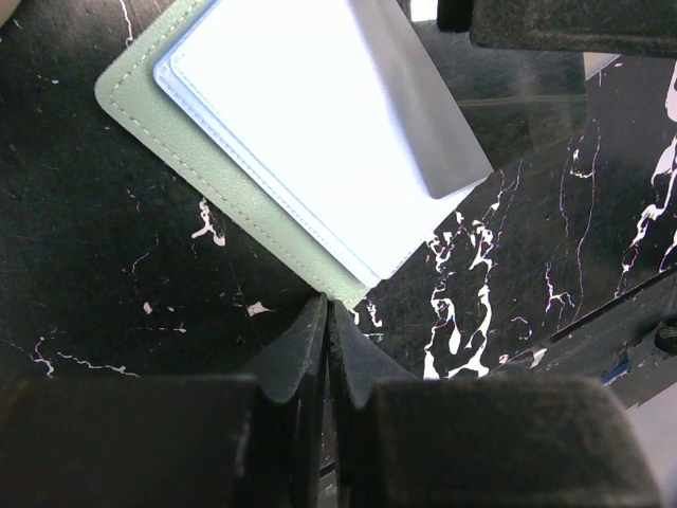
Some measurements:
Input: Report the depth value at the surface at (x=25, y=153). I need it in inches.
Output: 4
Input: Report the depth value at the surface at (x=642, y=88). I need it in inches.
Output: 7
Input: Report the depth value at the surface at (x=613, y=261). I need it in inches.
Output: 9
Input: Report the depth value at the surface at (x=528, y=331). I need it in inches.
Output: 8
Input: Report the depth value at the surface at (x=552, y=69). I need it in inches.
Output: 5
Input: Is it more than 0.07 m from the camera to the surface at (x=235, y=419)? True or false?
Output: false
